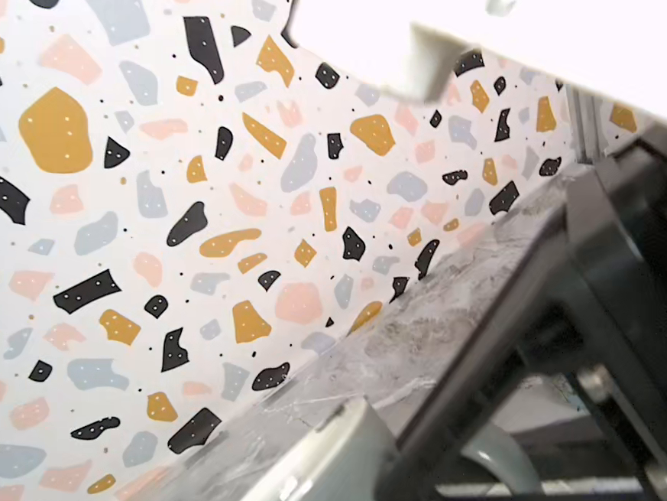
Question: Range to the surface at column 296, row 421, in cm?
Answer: 55

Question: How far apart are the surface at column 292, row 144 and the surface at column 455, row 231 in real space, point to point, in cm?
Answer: 27

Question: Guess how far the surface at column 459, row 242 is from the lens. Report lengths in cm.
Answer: 71

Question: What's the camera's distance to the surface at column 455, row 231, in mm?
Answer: 706

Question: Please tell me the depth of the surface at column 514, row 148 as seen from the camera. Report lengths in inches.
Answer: 28

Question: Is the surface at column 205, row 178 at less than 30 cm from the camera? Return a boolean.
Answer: False

